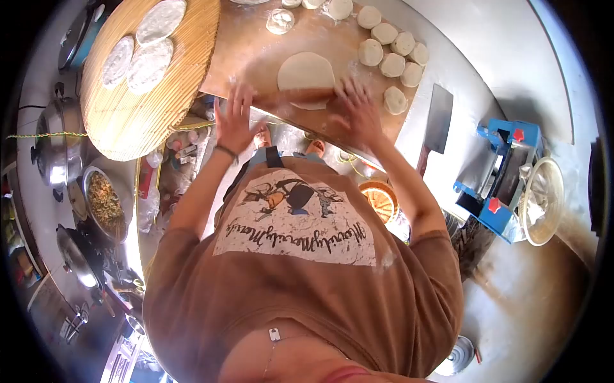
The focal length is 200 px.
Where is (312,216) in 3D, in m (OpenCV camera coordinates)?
(0.009, 0.033, 0.233)

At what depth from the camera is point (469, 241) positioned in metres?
1.945

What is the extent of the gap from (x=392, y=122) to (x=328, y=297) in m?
0.463

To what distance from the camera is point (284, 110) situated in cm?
45.4

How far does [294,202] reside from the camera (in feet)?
0.850

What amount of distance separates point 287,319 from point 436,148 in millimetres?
632

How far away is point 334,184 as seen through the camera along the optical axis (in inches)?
14.66

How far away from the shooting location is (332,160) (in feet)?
4.599

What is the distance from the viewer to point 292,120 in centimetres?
47.5

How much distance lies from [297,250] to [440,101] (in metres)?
0.612

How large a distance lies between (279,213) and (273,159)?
0.245m

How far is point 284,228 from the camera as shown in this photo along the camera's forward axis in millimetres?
214

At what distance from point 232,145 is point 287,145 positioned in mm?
1000

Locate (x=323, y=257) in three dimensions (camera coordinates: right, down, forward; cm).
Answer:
(1.9, 7.2, 19.4)

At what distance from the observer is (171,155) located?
4.106 feet

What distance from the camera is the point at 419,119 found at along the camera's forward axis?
0.491 m

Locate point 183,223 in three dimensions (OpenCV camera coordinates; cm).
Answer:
(-21.1, 6.1, 29.1)
